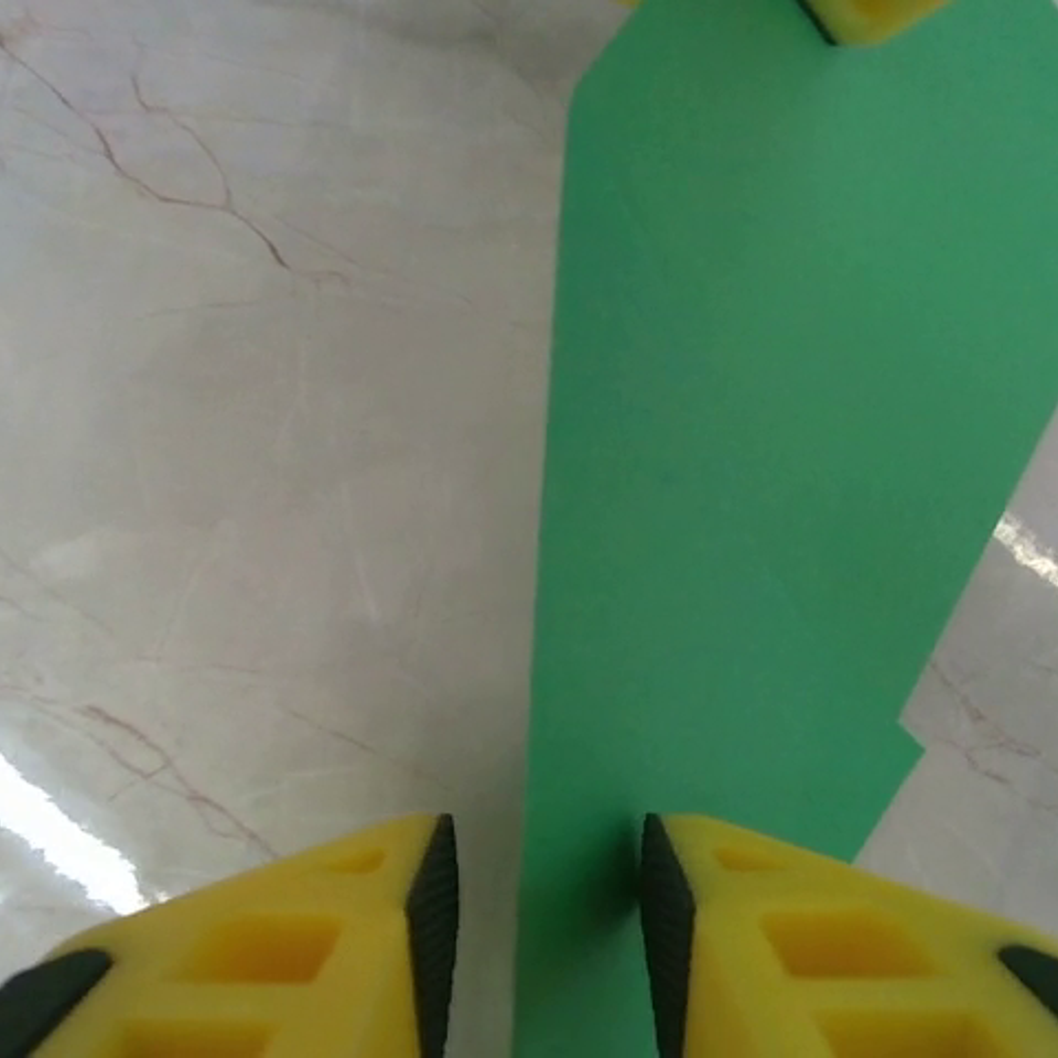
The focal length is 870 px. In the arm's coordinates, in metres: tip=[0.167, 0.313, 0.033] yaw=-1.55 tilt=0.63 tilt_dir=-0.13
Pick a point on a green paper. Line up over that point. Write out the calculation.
Green paper: at (843, 265)
Spot straight below the gripper: (531, 825)
Offset right in the picture ≈ 0.048 m
Offset up in the picture ≈ 0.079 m
Picture right, in the arm's axes = (cos(yaw), sin(yaw)) = (cos(-1.55), sin(-1.55)) = (0.021, -1.000)
Picture up, in the arm's axes = (-sin(yaw), cos(yaw)) = (1.000, 0.021)
Move = offset right × picture right + offset up × picture up = 0.048 × (0.021, -1.000) + 0.079 × (1.000, 0.021) = (0.080, -0.046) m
Goal = tip + move = (0.167, 0.313) + (0.080, -0.046) = (0.247, 0.267) m
Distance to move = √(0.080² + (-0.046)²) = 0.092 m
Already lined up (within 0.02 m)? 0.092 ≥ 0.02, so no
